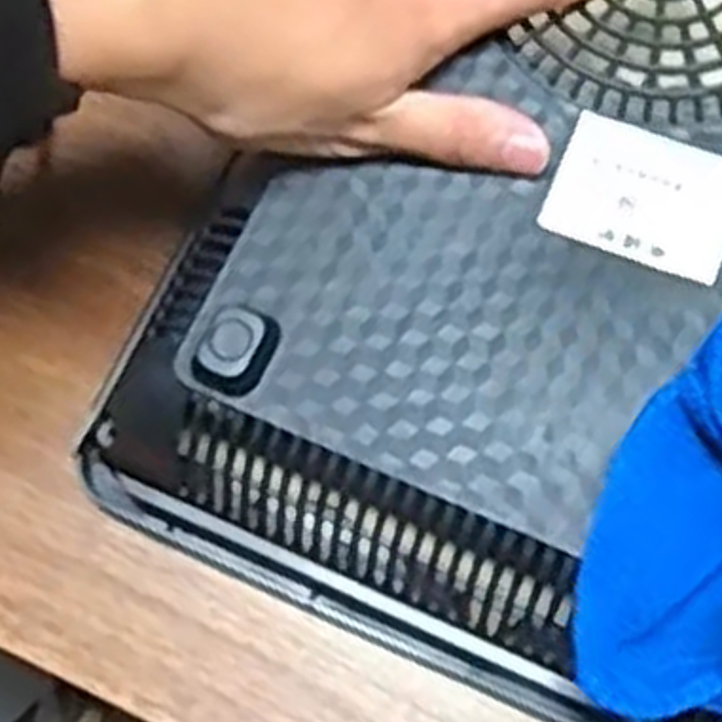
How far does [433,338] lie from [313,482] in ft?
0.177

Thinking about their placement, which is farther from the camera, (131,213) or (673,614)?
(131,213)

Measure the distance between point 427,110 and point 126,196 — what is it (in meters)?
0.123

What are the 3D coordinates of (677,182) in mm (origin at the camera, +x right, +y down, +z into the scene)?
(96, -54, 413)

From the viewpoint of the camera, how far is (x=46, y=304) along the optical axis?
1.568 feet

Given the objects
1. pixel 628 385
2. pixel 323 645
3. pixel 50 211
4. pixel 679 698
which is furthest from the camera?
pixel 50 211

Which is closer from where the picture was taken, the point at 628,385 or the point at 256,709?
the point at 628,385

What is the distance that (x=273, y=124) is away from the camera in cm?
39.4

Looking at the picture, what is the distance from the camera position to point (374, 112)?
0.403 m

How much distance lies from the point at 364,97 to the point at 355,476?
108 mm

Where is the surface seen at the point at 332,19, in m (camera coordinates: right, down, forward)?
(-0.008, -0.096, 0.387)

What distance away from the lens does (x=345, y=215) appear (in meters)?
0.419

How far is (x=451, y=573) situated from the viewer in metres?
0.405

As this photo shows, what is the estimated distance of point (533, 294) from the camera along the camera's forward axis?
0.408 metres

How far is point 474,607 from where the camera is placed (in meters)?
0.410

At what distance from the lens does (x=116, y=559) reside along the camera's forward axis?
45.3 centimetres

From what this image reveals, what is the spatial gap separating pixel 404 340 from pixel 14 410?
143 mm

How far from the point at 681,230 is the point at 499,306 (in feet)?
0.194

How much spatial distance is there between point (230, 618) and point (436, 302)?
0.119 metres

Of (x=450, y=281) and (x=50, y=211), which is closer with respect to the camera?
(x=450, y=281)

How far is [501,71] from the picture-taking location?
0.431 meters

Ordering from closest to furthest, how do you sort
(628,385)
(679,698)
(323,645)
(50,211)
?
(679,698) < (628,385) < (323,645) < (50,211)

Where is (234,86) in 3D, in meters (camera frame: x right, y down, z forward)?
(-0.034, -0.074, 0.377)
